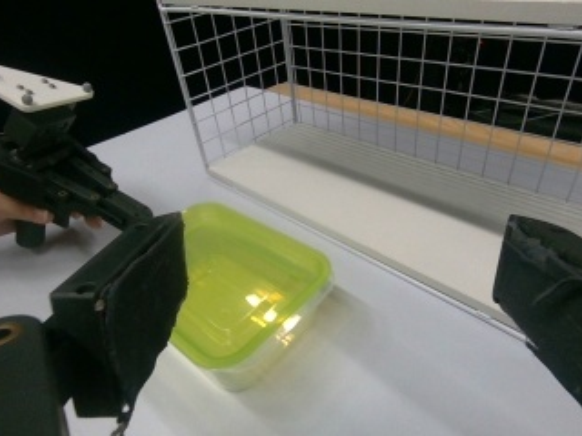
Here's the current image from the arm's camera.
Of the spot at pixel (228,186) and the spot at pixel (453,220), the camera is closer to the spot at pixel (453,220).
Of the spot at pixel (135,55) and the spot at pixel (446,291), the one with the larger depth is the spot at pixel (135,55).
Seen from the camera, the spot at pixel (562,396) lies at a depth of 22 centimetres.
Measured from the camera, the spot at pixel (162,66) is 102 centimetres away.
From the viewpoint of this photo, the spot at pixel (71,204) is 31 centimetres away.
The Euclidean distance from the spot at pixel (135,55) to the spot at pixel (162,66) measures 7 centimetres.
